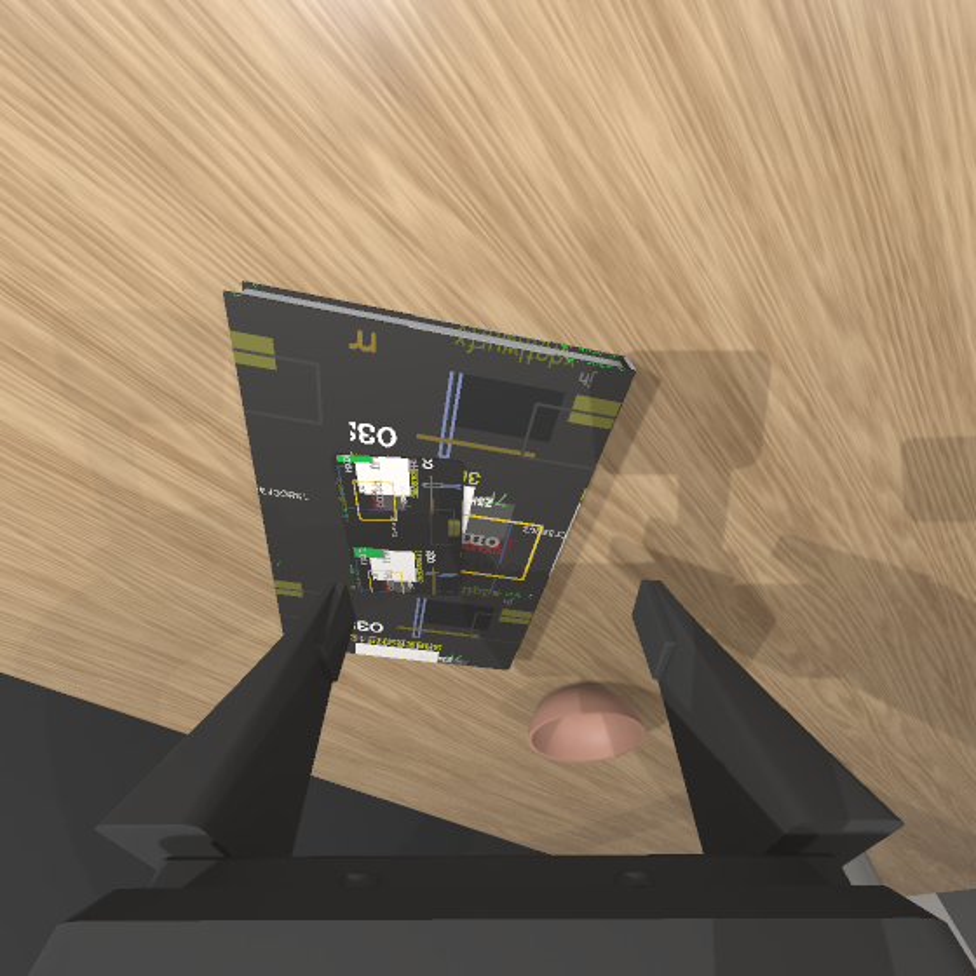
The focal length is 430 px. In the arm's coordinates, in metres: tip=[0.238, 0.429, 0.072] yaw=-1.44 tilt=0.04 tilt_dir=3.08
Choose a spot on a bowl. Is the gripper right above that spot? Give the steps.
Bowl: at (584, 729)
Going straight down, the gripper lands at: (492, 445)
Offset right in the image: about 0.069 m
Offset up in the image: about -0.259 m
Image right, in the arm's axes = (cos(yaw), sin(yaw)) = (cos(-1.44), sin(-1.44)) = (0.130, -0.991)
Image up, in the arm's axes = (-sin(yaw), cos(yaw)) = (0.991, 0.130)
Move = offset right * image right + offset up * image up = 0.069 * (0.130, -0.991) + (-0.259) * (0.991, 0.130) = (-0.248, -0.102) m
Target = tip + move = (0.238, 0.429) + (-0.248, -0.102) = (-0.010, 0.327) m
Length of the move = sqrt((-0.248)^2 + (-0.102)^2) = 0.268 m
Lined up (within 0.02 m)? 0.268 >= 0.02, so no
